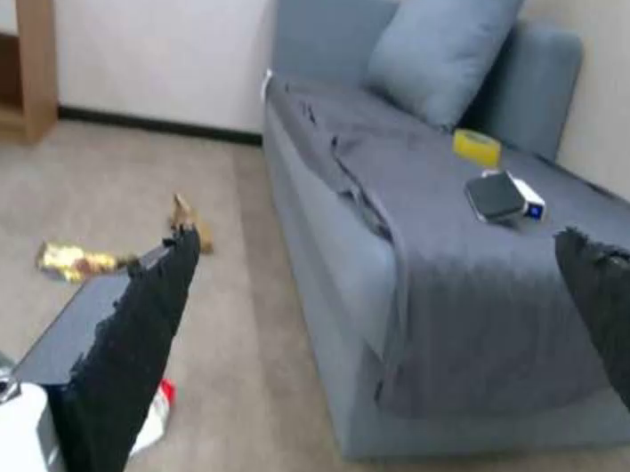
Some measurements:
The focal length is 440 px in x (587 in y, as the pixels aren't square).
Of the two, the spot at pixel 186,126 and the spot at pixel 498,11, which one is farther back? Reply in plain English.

The spot at pixel 186,126, by depth.

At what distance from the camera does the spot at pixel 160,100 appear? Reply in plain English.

I'd say 6.2 ft.

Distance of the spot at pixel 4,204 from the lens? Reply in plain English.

The depth is 3.9 ft.

